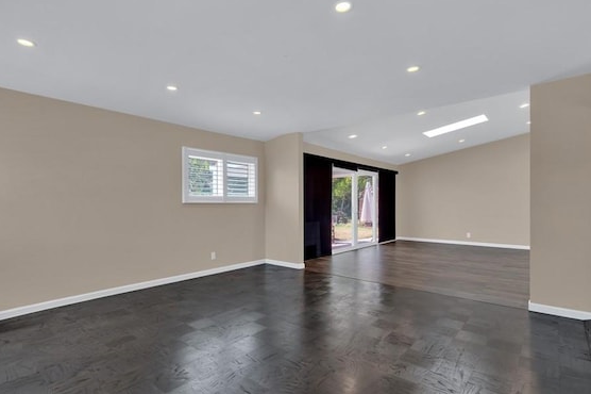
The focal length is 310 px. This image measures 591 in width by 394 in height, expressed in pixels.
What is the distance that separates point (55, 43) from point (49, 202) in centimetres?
198

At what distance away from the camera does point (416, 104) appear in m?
4.26

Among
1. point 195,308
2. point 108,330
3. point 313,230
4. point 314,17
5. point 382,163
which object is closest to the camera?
point 314,17

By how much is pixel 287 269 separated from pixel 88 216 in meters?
3.26

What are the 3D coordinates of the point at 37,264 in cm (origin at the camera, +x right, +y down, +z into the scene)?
(-296, 78, 347)

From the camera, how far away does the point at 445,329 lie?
3108 millimetres

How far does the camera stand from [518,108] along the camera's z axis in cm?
594

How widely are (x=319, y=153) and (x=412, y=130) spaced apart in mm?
2021

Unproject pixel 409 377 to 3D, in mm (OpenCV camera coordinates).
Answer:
(813, 1286, 2239)

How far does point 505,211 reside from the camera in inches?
339

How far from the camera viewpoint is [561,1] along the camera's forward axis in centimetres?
213

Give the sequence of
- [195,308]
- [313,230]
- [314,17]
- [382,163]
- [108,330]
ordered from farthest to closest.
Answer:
[382,163] > [313,230] > [195,308] > [108,330] > [314,17]

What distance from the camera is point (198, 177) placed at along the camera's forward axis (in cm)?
520

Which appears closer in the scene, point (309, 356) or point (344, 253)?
point (309, 356)

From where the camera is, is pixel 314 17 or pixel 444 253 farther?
pixel 444 253

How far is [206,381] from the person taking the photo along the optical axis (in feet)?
7.05

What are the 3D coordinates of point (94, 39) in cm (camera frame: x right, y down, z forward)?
(-160, -124, 241)

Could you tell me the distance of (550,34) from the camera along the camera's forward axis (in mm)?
2559

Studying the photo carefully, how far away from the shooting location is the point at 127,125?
429cm

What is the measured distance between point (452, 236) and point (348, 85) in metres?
7.63

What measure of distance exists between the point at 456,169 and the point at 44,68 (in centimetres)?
977

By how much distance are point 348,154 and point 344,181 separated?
703mm

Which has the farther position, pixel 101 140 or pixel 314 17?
pixel 101 140
